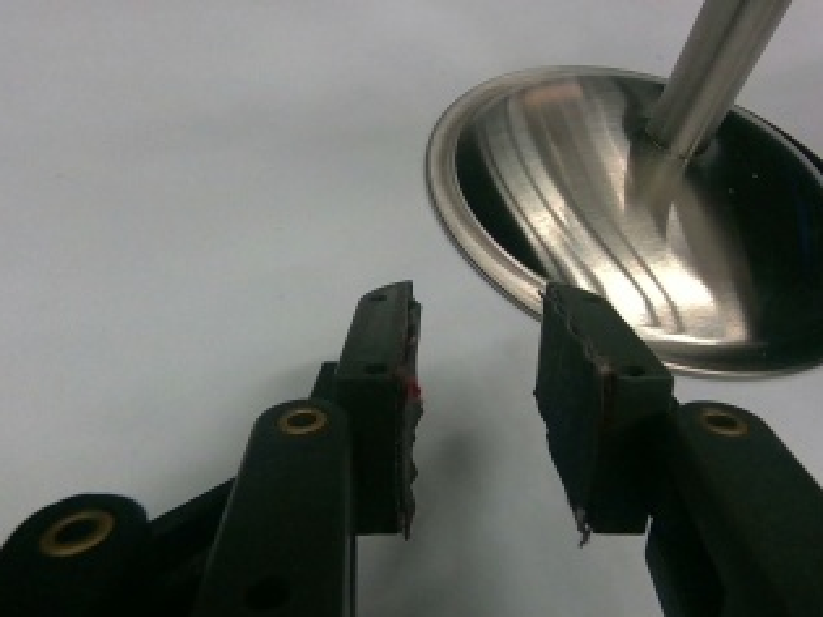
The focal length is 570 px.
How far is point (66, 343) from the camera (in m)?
0.130
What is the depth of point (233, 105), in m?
0.195
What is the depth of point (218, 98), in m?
0.197
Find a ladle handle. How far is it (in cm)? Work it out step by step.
Position in the image: (732, 30)
Edge pixels: (683, 49), (742, 83)
Apparent size = sqrt((742 - 683)**2 + (83 - 49)**2) = 68 px
Physical size ~ 1.8 cm
Depth = focal length * physical size / apparent size = 570 * 1.8 / 68 = 15.1 cm
